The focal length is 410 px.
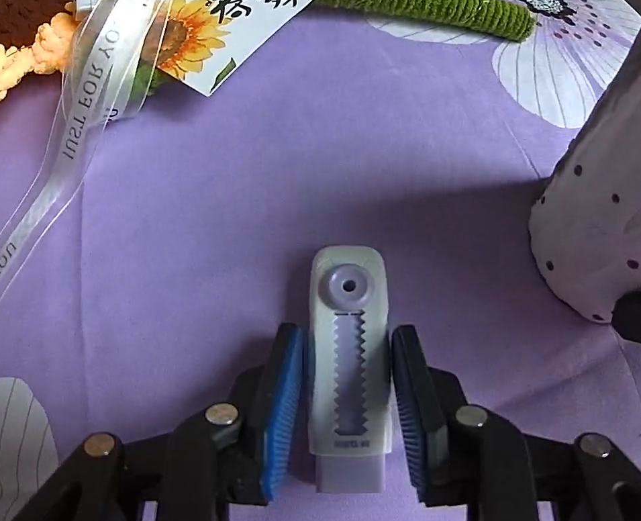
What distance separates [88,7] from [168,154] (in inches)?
4.00

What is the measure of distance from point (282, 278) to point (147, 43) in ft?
0.39

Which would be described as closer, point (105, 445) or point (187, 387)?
point (105, 445)

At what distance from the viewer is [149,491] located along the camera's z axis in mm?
69

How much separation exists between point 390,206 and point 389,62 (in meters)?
0.08

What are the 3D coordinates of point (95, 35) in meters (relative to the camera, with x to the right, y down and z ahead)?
(-0.097, -0.092, 0.136)

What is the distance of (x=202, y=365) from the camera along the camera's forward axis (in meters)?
0.13

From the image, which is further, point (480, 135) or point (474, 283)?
point (480, 135)

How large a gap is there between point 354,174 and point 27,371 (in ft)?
0.52

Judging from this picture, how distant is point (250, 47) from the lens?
0.535 ft

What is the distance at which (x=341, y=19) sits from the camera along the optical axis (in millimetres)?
200

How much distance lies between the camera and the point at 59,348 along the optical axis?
5.30 inches

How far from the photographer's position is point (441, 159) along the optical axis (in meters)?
0.16

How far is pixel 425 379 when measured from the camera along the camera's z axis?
91mm

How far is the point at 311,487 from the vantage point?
0.380 feet

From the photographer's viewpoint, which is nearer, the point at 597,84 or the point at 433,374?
the point at 433,374

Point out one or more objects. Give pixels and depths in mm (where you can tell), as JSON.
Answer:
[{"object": "green stem", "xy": [438, 0], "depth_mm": 179}, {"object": "clear ribbon", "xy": [82, 117]}, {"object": "crocheted sunflower", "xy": [8, 3]}, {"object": "white card", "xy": [233, 10], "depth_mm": 169}]

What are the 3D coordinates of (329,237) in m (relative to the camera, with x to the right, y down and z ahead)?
(0.003, -0.008, 0.149)
